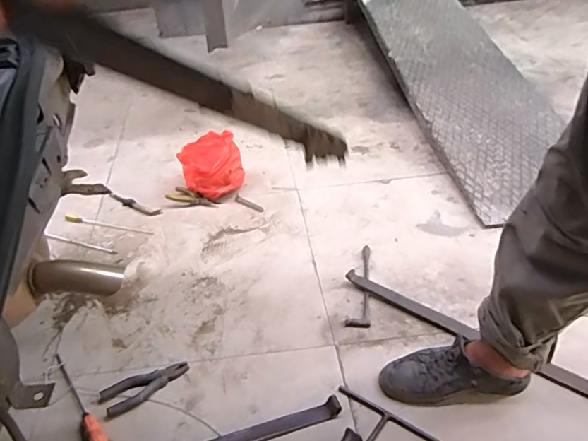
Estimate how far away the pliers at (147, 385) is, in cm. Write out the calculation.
Edge pixels: (106, 409), (188, 364)
True size across the view: about 18.4 cm
Apparent size = sqrt((188 - 106)^2 + (409 - 364)^2) = 94 px
Focal length: about 490 px
Distance from the camera = focal length * true size / apparent size = 490 * 18.4 / 94 = 95.9 cm
